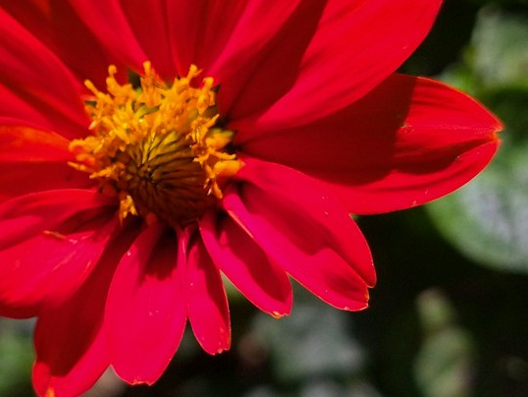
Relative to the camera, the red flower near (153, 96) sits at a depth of 18.5 cm.
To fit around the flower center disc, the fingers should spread 1.7 cm.
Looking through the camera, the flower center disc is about 18.0 cm away.
